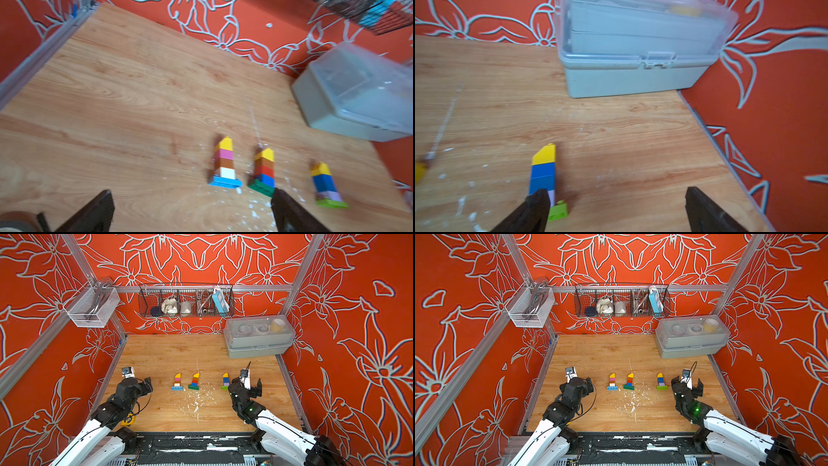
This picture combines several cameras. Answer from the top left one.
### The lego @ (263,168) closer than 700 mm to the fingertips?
Yes.

